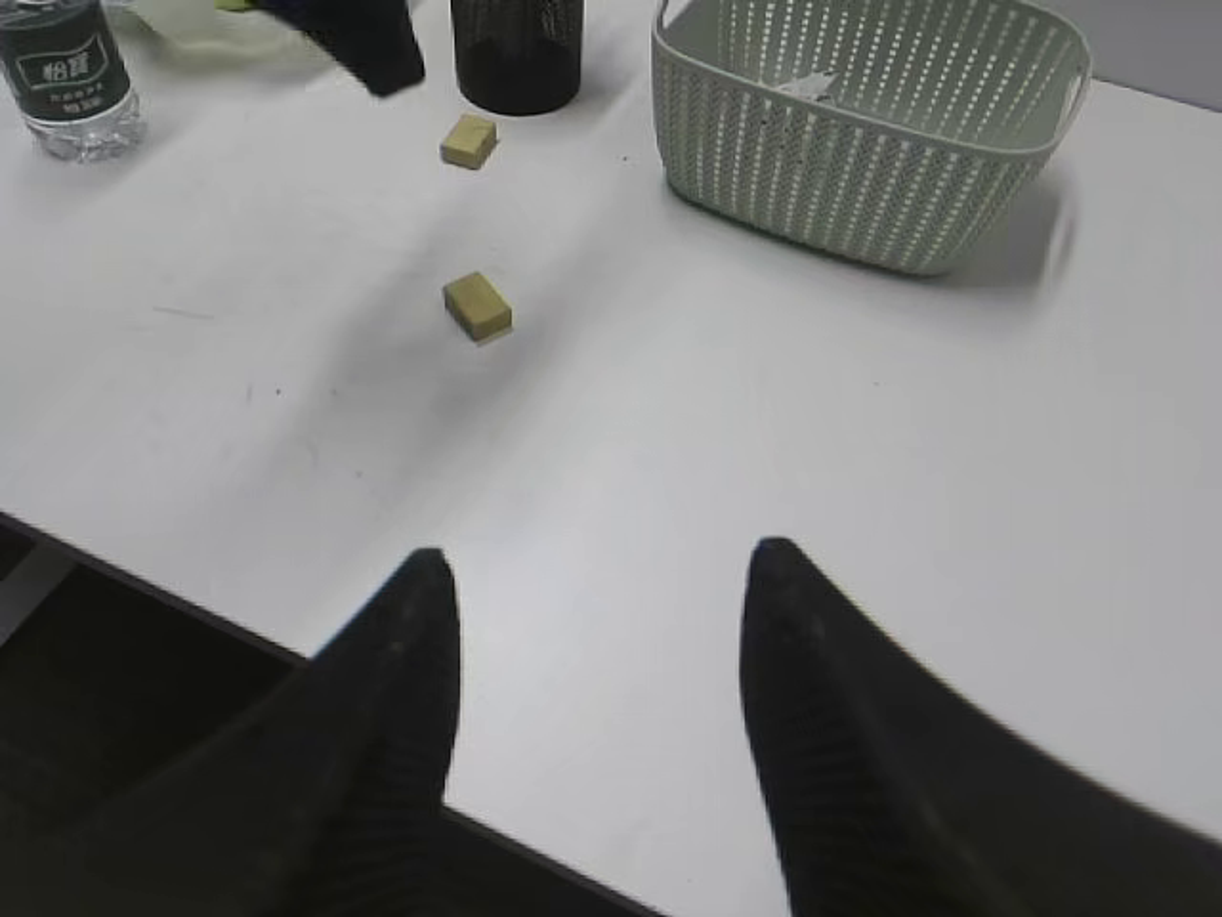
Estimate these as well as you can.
After mirroring the image top-to-bottom, which would appear higher, the yellow-brown eraser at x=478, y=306 or the bottle at x=62, y=65?
The yellow-brown eraser.
Of the yellow-brown eraser and the bottle at x=62, y=65, how many sit further left in the photo than the bottle at x=62, y=65: one or none?
None.
If the bottle at x=62, y=65 were packed so it is in the same image column as the yellow-brown eraser, would that mean pushing it right?
Yes.
